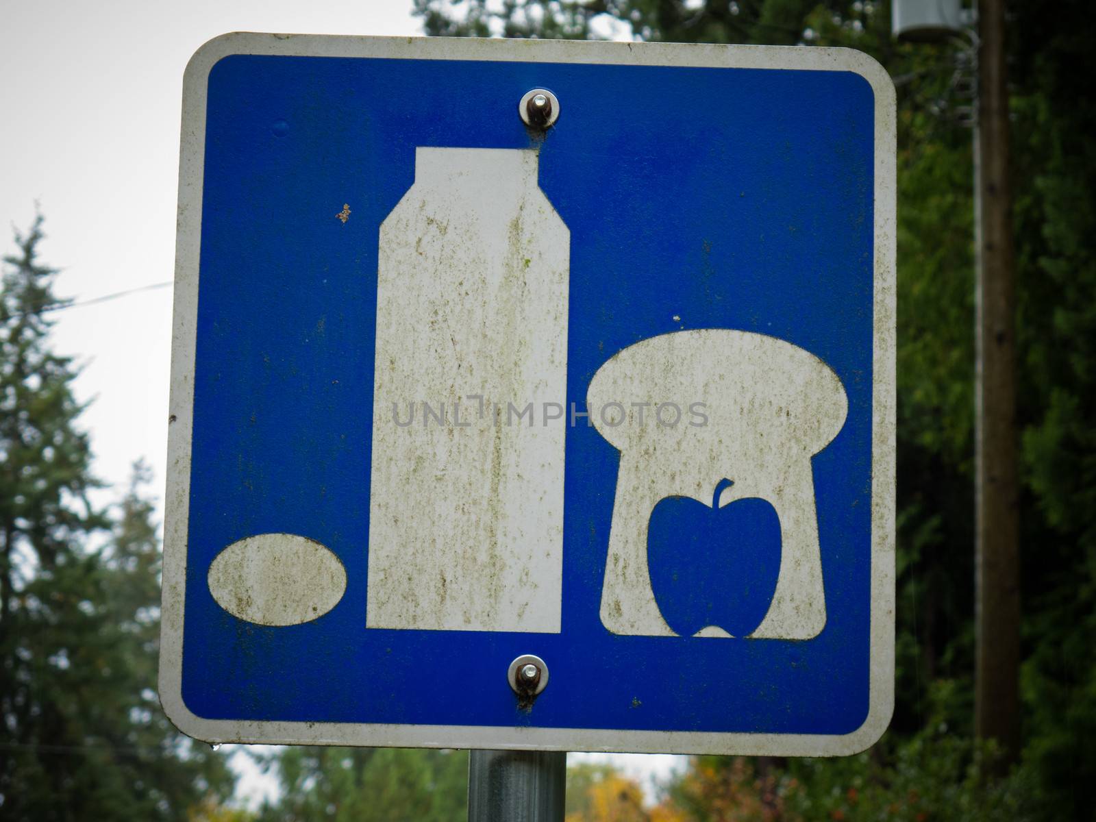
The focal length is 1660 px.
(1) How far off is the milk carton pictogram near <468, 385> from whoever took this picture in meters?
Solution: 1.060
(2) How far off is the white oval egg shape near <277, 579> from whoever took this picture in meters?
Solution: 1.057
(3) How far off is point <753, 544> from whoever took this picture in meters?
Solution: 1.052
